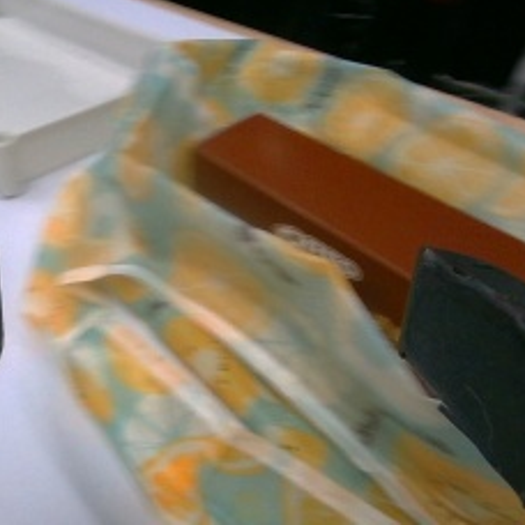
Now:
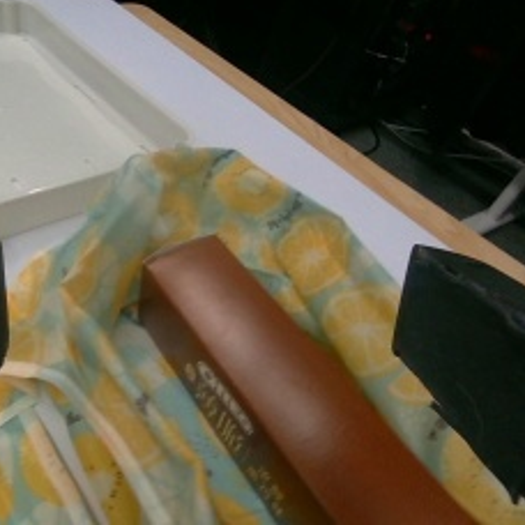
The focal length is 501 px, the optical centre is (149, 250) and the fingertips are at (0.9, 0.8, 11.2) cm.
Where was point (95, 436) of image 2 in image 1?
[185, 318]
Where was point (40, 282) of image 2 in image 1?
[85, 194]
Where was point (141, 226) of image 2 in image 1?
[184, 107]
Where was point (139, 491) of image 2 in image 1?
[251, 359]
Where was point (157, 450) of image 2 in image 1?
[262, 311]
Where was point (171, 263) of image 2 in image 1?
[223, 142]
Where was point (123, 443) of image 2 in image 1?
[218, 318]
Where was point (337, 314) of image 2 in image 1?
[411, 162]
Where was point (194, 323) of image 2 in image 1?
[266, 188]
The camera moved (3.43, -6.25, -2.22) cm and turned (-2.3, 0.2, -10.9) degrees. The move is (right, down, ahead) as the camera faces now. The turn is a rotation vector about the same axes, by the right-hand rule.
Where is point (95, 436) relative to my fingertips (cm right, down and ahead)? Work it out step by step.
Same point in image 1: (185, 318)
Lens distortion: small
Without the rotation = (185, 318) rotated by (2.3, -0.2, 10.9) degrees = (172, 303)
Disparity in y = 303 - 436 = -133 px
Pixels from centre = 303 - 250 = 53 px
Depth = (focal length * move down - pixels from centre * move ahead) / disparity = (501 * (-6.25) - 53 * (-2.22)) / (-133) = (-3131.25 - (-117.66)) / (-133) = -3013.59 / (-133) = 22.7 cm
Right of the camera = (x - centre x) * depth / focal length = (95 - 149) * 22.7 / 501 = -2.4 cm
Down from the camera = (y - centre y) * depth / focal length = (436 - 250) * 22.7 / 501 = 8.4 cm
From the fingertips = (right, down, depth) - fingertips = (-2.4, 8.4, 22.7) - (0.9, 0.8, 11.2) = (-3.3, 7.6, 11.5) cm
Between the fingers? no
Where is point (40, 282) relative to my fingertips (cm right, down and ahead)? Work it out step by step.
Same point in image 1: (85, 194)
Lens distortion: small
Without the rotation = (85, 194) rotated by (2.3, -0.2, 10.9) degrees = (97, 162)
Disparity in y = 162 - 282 = -120 px
Pixels from centre = 162 - 250 = -88 px
Depth = (focal length * move down - pixels from centre * move ahead) / disparity = (501 * (-6.25) - (-88) * (-2.22)) / (-120) = (-3131.25 - 195.36) / (-120) = -3326.61 / (-120) = 27.7 cm
Right of the camera = (x - centre x) * depth / focal length = (40 - 149) * 27.7 / 501 = -6.0 cm
Down from the camera = (y - centre y) * depth / focal length = (282 - 250) * 27.7 / 501 = 1.8 cm
From the fingertips = (right, down, depth) - fingertips = (-6.0, 1.8, 27.7) - (0.9, 0.8, 11.2) = (-6.9, 1.0, 16.5) cm
Between the fingers? no
